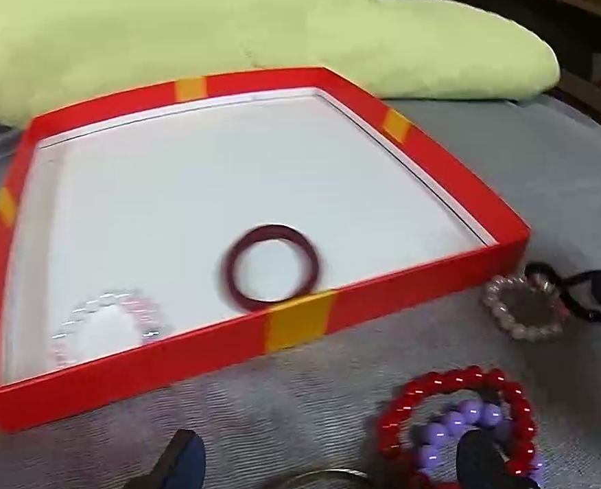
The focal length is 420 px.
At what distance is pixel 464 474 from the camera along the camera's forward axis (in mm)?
89

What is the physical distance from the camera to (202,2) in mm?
329

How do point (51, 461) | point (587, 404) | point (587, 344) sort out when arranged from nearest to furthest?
point (51, 461) < point (587, 404) < point (587, 344)

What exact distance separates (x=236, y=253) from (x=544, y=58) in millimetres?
491

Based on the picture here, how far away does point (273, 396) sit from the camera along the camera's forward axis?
0.15 metres

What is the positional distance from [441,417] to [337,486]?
48 mm

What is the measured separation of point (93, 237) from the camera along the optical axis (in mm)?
216

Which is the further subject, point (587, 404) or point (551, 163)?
point (551, 163)

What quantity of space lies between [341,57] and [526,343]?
0.32 m

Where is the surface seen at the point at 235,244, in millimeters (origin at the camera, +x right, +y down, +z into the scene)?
(-31, -1, 203)

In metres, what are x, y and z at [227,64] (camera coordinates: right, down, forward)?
(-0.066, -0.165, 0.355)

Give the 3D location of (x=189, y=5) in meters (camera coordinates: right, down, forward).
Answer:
(-0.099, -0.217, 0.325)

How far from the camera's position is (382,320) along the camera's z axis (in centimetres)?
18.3

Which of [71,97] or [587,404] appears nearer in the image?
[587,404]

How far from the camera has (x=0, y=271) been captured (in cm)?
18.2

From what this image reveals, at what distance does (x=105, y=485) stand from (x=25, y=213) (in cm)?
19.2

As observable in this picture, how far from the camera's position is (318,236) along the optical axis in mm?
220

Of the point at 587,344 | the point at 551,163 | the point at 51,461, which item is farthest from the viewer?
the point at 551,163

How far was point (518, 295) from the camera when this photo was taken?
19.8 cm

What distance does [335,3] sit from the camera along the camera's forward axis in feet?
1.25

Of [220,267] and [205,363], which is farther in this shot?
[220,267]

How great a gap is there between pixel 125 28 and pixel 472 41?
360 millimetres
